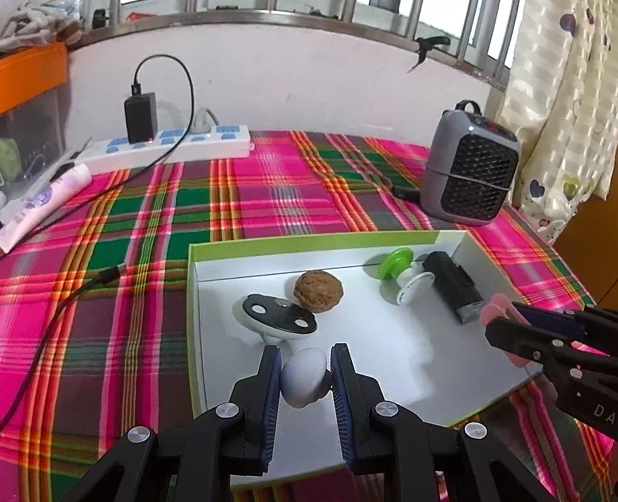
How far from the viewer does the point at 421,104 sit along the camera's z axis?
1.794 feet

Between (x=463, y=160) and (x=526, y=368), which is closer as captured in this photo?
(x=526, y=368)

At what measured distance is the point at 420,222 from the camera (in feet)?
1.029

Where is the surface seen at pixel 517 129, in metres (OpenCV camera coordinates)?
(0.510, -0.315, 0.542)

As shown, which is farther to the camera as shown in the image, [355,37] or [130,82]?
[355,37]

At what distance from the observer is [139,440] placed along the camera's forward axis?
0.056 metres

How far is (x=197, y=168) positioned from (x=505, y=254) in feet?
1.293

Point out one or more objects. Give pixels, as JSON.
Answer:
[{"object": "white tray", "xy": [193, 288]}]

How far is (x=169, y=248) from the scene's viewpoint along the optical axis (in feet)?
0.734

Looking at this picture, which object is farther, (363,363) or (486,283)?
(486,283)

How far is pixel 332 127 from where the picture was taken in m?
0.547

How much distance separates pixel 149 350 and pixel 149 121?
1.011 feet

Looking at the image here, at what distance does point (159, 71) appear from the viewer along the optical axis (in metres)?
0.389

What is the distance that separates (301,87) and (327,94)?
0.173 feet

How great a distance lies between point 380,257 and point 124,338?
0.667ft

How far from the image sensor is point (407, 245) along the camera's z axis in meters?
0.238

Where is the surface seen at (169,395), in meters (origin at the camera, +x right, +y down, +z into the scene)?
(-0.079, 0.080, 0.137)

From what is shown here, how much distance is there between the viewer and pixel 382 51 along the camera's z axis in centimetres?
45.9
